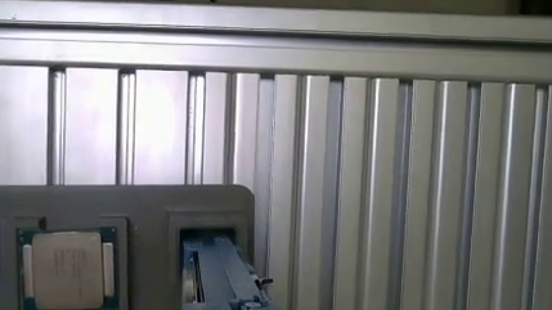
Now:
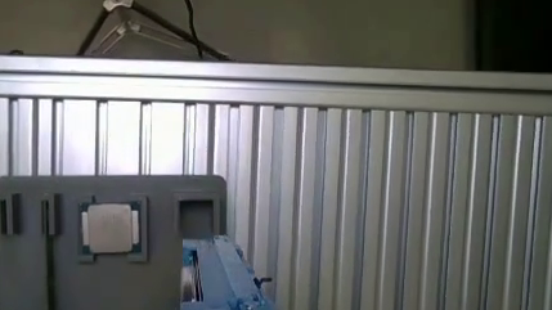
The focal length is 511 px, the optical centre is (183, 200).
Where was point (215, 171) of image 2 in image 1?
[236, 179]
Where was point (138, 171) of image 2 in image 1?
[115, 179]
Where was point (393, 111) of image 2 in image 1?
[514, 85]
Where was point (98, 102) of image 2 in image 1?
[51, 69]
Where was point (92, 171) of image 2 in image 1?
[42, 179]
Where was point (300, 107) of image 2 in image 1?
[369, 79]
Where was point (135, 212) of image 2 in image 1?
[109, 246]
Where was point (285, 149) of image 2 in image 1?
[346, 145]
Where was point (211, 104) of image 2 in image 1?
[230, 74]
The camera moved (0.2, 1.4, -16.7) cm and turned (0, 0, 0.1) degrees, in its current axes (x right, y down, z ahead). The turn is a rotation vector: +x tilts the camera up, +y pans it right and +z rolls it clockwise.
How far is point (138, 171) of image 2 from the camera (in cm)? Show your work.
In image 1: (115, 179)
Lens distortion: small
With the camera's turn undone = (115, 179) rotated by (0, 0, -0.1) degrees = (115, 179)
Disparity in x = 115 - 138 = -23 px
Pixels from centre = 115 - 183 = -68 px
Depth = (focal length * move right - pixels from centre * move ahead) / disparity = (511 * 0.2 - (-68) * (-16.7)) / (-23) = (102.2 - 1135.6) / (-23) = -1033.4 / (-23) = 44.9 cm
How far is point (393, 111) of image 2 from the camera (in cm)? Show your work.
In image 1: (514, 85)
Lens distortion: small
With the camera's turn undone = (514, 85) rotated by (0, 0, -0.1) degrees = (514, 84)
Disparity in x = 514 - 393 = 121 px
Pixels from centre = 514 - 183 = 331 px
Depth = (focal length * move right - pixels from centre * move ahead) / disparity = (511 * 0.2 - 331 * (-16.7)) / 121 = (102.2 - (-5527.7)) / 121 = 5629.9 / 121 = 46.5 cm
